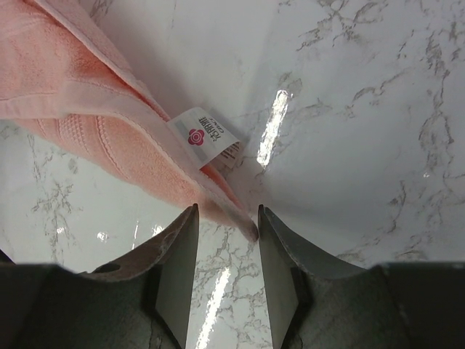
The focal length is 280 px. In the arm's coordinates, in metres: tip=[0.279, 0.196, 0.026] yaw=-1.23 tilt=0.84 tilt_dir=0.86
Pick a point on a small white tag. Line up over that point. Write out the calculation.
Small white tag: pixel (200, 134)
Going straight down, the gripper lands at: (233, 211)
Error right in the image ≈ -0.014 m
Error up in the image ≈ 0.042 m
Image right, in the arm's axes = (cos(yaw), sin(yaw)) = (cos(-1.23), sin(-1.23)) = (0.334, -0.942)
Image up, in the arm's axes = (-sin(yaw), cos(yaw)) = (0.942, 0.334)
Move = error right × image right + error up × image up = -0.014 × (0.334, -0.942) + 0.042 × (0.942, 0.334) = (0.035, 0.027) m
Target = tip + move = (0.279, 0.196) + (0.035, 0.027) = (0.314, 0.223) m
Distance to move = √(0.035² + 0.027²) = 0.044 m
Lined up to begin with (within 0.02 m)? 0.044 ≥ 0.02, so no
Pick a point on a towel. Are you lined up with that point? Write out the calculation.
Towel: pixel (70, 89)
Going straight down, the gripper lands at: (233, 211)
Error right in the image ≈ -0.087 m
Error up in the image ≈ 0.068 m
Image right, in the arm's axes = (cos(yaw), sin(yaw)) = (cos(-1.23), sin(-1.23)) = (0.334, -0.942)
Image up, in the arm's axes = (-sin(yaw), cos(yaw)) = (0.942, 0.334)
Move = error right × image right + error up × image up = -0.087 × (0.334, -0.942) + 0.068 × (0.942, 0.334) = (0.035, 0.105) m
Target = tip + move = (0.279, 0.196) + (0.035, 0.105) = (0.314, 0.301) m
Distance to move = √(0.035² + 0.105²) = 0.111 m
Lined up (within 0.02 m)? 0.111 ≥ 0.02, so no
